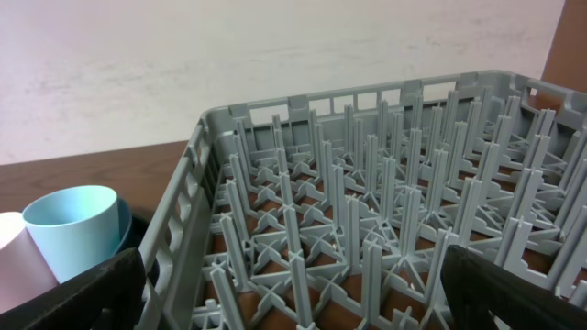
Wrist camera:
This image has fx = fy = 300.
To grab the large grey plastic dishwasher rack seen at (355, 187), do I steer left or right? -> Right.
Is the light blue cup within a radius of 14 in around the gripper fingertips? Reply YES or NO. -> YES.
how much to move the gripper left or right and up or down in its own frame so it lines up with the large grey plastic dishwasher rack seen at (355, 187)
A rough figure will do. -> 3 in right, then 5 in down.
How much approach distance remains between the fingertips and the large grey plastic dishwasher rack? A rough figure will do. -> Around 11 in.
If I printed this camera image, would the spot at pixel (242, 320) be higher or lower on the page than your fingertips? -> Lower.
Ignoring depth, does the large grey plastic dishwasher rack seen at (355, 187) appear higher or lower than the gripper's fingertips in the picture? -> Higher.
